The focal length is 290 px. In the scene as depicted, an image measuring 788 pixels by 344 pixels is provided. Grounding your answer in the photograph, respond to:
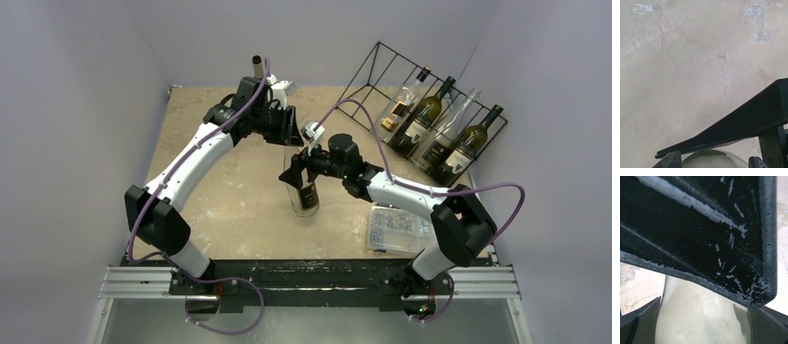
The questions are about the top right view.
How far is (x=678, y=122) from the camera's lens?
384 millimetres

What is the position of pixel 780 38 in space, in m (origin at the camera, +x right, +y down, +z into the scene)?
(0.119, -0.070, 0.453)

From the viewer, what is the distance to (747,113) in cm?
16.6

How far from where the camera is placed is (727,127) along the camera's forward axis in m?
0.176

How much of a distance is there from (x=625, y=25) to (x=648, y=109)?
10.2 centimetres

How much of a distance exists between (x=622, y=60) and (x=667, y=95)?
0.068 m

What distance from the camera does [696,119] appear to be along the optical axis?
395mm

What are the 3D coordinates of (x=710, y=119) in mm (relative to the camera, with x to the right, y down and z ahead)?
(10, 49, 404)

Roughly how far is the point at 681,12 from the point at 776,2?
15.6cm

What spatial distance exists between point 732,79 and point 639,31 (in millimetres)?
140

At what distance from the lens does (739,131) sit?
0.561 feet

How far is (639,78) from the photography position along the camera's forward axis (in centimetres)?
36.4

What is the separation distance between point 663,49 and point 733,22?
0.110m

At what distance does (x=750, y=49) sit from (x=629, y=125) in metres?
0.200

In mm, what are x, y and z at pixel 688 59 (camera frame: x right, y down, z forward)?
(-19, -31, 390)

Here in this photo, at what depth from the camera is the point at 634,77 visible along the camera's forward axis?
36.1 cm

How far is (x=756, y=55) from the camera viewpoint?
0.436m

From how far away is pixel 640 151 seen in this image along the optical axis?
0.363 meters
